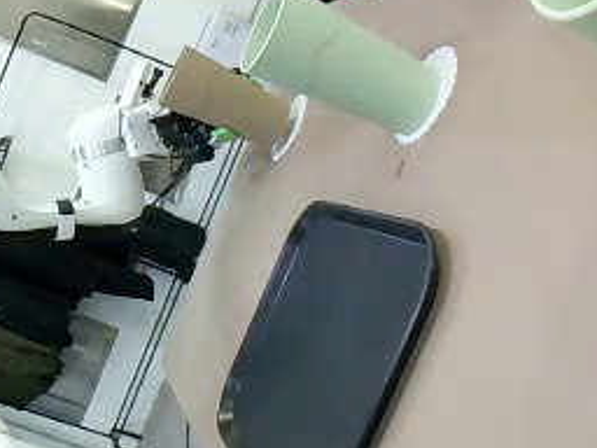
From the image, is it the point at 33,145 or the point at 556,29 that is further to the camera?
the point at 33,145

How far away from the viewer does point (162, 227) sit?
13.431 ft

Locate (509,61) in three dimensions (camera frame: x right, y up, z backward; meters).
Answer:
(0.163, 0.127, -0.633)

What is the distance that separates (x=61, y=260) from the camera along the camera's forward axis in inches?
160.34

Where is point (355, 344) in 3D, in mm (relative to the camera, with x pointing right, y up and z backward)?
(47, -95, -674)

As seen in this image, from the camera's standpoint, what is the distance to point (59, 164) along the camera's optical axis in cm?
436.2

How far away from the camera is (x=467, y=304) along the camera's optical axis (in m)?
0.556

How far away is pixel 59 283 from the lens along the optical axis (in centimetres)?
410.2

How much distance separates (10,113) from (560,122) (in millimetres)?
4146

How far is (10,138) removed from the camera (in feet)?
13.920

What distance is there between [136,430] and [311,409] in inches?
157.00

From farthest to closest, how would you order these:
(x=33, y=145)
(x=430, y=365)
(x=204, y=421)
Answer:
(x=33, y=145)
(x=204, y=421)
(x=430, y=365)

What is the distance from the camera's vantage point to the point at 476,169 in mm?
616

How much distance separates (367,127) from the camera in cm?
85.5

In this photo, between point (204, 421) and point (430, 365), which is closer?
point (430, 365)

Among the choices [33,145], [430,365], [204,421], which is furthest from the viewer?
[33,145]

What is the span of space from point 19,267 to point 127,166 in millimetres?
3051

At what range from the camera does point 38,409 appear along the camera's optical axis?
14.232 feet

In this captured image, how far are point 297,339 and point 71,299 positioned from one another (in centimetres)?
354.1

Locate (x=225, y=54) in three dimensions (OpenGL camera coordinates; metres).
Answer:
(-0.361, 0.881, -4.332)

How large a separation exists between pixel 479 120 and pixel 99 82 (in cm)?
400.0

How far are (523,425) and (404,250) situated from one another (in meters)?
0.230
